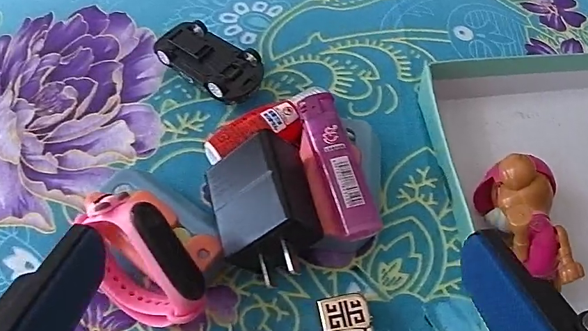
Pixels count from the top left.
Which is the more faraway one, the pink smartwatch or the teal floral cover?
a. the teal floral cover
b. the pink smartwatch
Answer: a
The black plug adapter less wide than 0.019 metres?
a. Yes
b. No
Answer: b
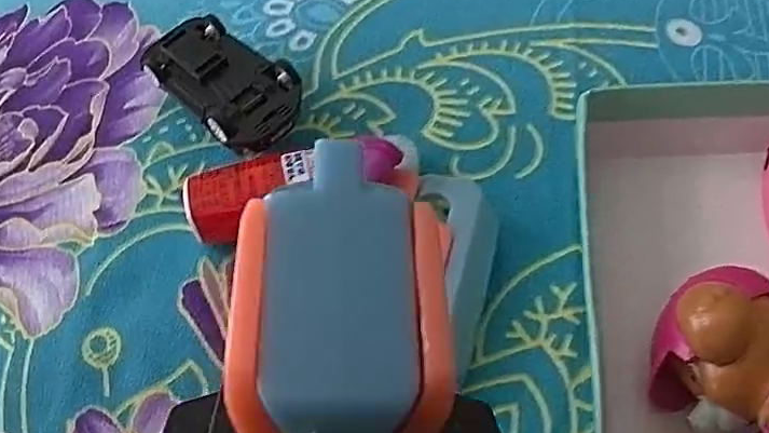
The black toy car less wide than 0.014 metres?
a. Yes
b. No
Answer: b
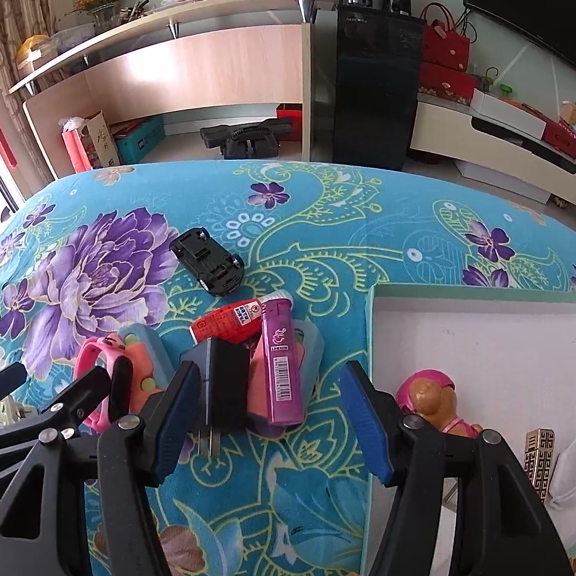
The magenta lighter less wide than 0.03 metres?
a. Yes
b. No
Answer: a
